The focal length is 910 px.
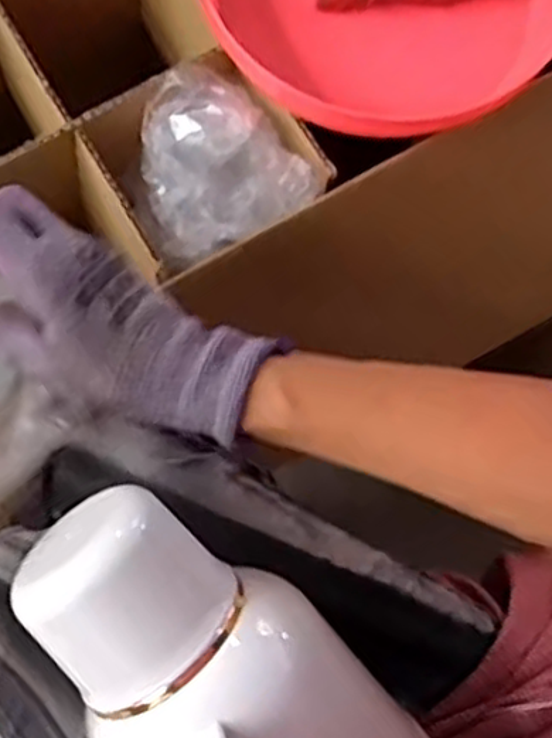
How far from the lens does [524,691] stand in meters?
0.497

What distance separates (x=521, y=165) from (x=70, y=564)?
446 mm

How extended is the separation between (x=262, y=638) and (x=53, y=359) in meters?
0.158

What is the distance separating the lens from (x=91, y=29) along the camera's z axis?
682 mm

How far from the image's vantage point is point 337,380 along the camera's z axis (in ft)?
1.323

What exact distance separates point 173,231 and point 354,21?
0.564 feet

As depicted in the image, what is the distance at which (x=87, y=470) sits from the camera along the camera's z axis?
0.460m

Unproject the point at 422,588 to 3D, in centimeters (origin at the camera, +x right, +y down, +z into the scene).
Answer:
(8.4, 12.7, 52.8)

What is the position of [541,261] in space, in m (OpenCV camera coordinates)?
(0.197, -0.077, 0.730)

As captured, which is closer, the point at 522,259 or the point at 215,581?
the point at 215,581

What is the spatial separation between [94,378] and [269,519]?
0.128 m

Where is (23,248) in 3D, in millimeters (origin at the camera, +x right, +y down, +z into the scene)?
(-112, -52, 402)

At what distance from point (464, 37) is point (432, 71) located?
3.0 centimetres

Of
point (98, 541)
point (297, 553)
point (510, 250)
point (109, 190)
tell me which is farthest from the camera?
point (510, 250)

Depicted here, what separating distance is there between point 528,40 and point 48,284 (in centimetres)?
35.7

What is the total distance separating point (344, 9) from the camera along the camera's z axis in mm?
603

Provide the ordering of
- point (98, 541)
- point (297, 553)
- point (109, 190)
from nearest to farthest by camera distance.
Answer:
point (98, 541) → point (297, 553) → point (109, 190)

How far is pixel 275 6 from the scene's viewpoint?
607 mm

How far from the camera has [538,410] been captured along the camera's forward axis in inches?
15.10

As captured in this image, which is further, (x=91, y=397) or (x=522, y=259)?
(x=522, y=259)

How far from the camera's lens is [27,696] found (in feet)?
1.402

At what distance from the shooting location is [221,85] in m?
0.586

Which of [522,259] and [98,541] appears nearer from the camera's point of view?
[98,541]
